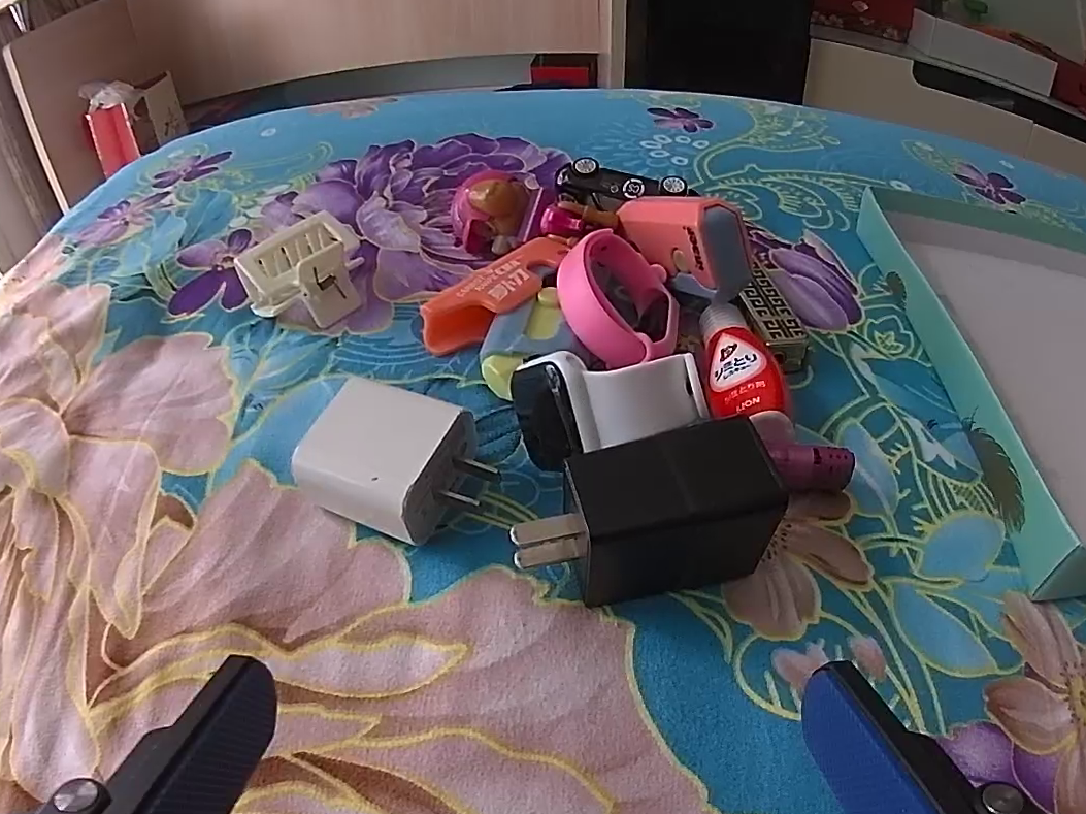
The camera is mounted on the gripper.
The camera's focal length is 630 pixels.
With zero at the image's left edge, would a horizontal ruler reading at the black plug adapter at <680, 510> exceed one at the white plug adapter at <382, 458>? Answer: yes
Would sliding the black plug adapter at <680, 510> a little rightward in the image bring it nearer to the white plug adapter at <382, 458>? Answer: no
